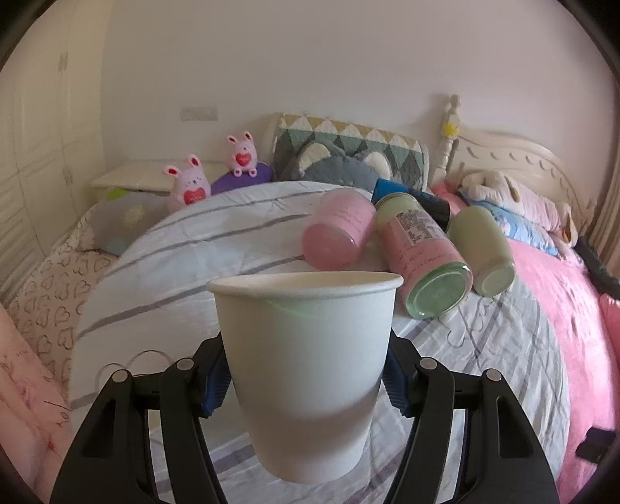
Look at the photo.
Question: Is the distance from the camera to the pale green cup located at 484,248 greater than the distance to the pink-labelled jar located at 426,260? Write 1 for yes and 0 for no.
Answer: 1

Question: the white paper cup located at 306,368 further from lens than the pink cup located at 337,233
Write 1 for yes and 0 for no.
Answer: 0

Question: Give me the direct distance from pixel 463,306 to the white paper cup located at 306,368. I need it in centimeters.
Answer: 21.9 cm.

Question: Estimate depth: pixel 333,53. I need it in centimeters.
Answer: 82.2 cm.

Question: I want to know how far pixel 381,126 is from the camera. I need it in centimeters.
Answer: 100.4 cm.

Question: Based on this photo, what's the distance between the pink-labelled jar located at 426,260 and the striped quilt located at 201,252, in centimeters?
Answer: 20.4 cm.

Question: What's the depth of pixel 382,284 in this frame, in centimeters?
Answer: 7.0 cm.

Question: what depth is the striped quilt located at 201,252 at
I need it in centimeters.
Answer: 22.2 cm.

